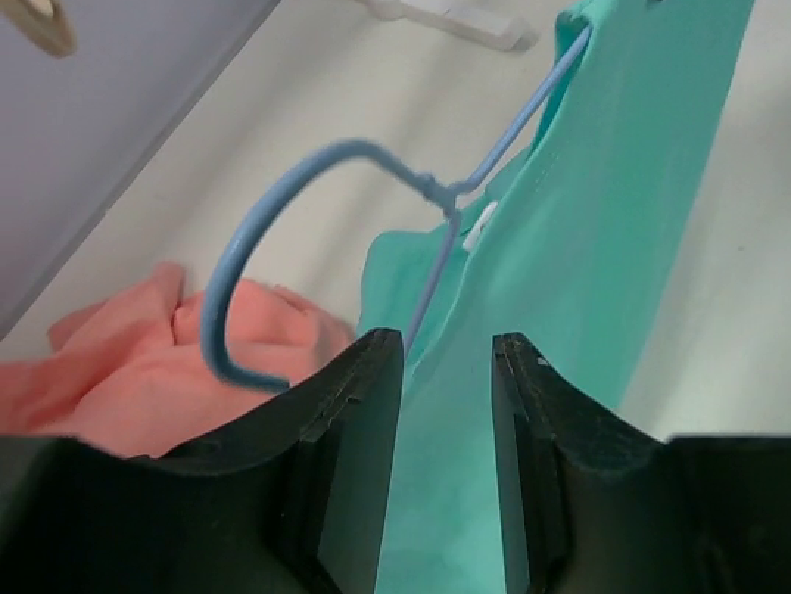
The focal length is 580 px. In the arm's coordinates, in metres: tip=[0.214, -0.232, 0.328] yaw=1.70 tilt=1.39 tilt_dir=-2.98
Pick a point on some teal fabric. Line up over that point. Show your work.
Teal fabric: at (567, 267)
Spot straight below the gripper: (528, 502)
Offset right in the picture ≈ 0.036 m
Offset up in the picture ≈ 0.080 m
Picture right, in the arm's axes = (cos(yaw), sin(yaw)) = (cos(1.70), sin(1.70)) = (-0.129, 0.992)
Picture up, in the arm's axes = (-sin(yaw), cos(yaw)) = (-0.992, -0.129)
Move = offset right × picture right + offset up × picture up = 0.036 × (-0.129, 0.992) + 0.080 × (-0.992, -0.129) = (-0.084, 0.025) m
Goal = tip + move = (0.214, -0.232) + (-0.084, 0.025) = (0.130, -0.207) m
Distance to move = √((-0.084)² + 0.025²) = 0.088 m
Already lined up (within 0.02 m)? 0.088 ≥ 0.02, so no
